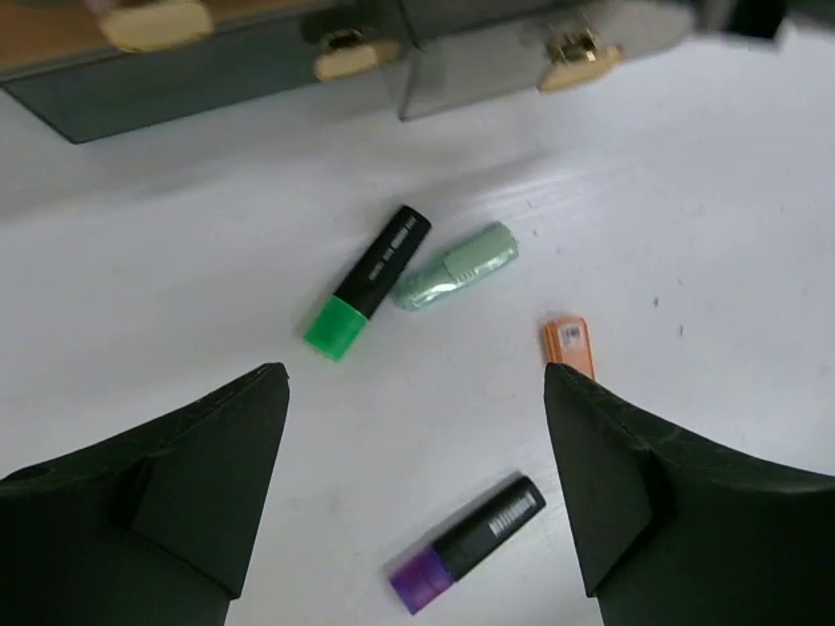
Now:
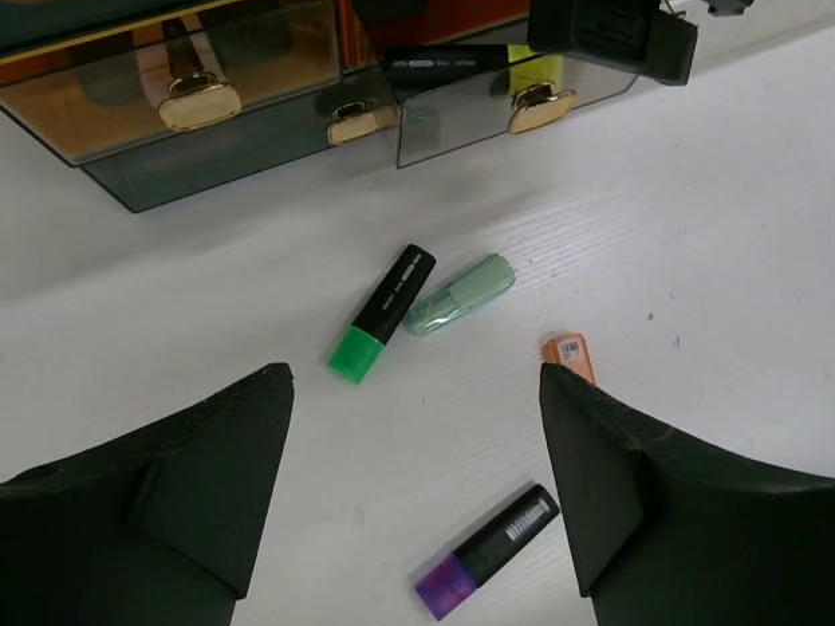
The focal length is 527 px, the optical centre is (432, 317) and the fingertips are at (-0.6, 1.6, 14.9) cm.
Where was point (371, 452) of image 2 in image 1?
[349, 435]
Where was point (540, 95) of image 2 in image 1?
[580, 48]
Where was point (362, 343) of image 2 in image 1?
[344, 316]
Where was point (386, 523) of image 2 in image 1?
[362, 511]
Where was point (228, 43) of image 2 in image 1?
out of view
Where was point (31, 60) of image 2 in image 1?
out of view
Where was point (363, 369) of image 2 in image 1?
[344, 345]
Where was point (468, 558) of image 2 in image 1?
[447, 551]
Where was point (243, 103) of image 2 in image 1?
[215, 21]
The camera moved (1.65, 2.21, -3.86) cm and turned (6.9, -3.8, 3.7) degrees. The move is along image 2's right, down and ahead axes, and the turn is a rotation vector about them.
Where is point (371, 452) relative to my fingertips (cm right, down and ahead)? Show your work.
In image 1: (349, 435)
Lens distortion: small
Without the rotation = (349, 435) rotated by (-6.9, 3.8, -3.7) degrees = (392, 507)
Shift in y = 507 - 452 = 55 px
Pixels from centre = 507 - 317 = 190 px
Depth = (focal length × move down - pixels from centre × move ahead) / shift = (527 × 2.21 - 190 × (-3.86)) / 55 = (1164.67 - (-733.4)) / 55 = 1898.07 / 55 = 34.5 cm
Right of the camera = (x - centre x) × depth / focal length = (371 - 432) × 34.5 / 527 = -4.0 cm
Down from the camera = (y - centre y) × depth / focal length = (452 - 317) × 34.5 / 527 = 8.8 cm
From the fingertips = (right, down, depth) - fingertips = (-4.0, 8.8, 34.5) - (-0.6, 1.6, 14.9) = (-3.4, 7.2, 19.6) cm
If I closed now, would that point be between the fingertips? no
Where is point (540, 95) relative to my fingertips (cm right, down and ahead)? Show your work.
In image 1: (580, 48)
Lens distortion: small
Without the rotation = (580, 48) rotated by (-6.9, 3.8, -3.7) degrees = (594, 110)
Shift in x = 594 - 540 = 54 px
Pixels from centre = 594 - 432 = 162 px
Depth = (focal length × move right - pixels from centre × move ahead) / shift = (527 × 1.65 - 162 × (-3.86)) / 54 = (869.55 - (-625.32)) / 54 = 1494.87 / 54 = 27.7 cm
Right of the camera = (x - centre x) × depth / focal length = (540 - 432) × 27.7 / 527 = 5.7 cm
Down from the camera = (y - centre y) × depth / focal length = (95 - 317) × 27.7 / 527 = -11.7 cm
From the fingertips = (right, down, depth) - fingertips = (5.7, -11.7, 27.7) - (-0.6, 1.6, 14.9) = (6.3, -13.3, 12.8) cm
If I closed now, would that point be between the fingertips? no
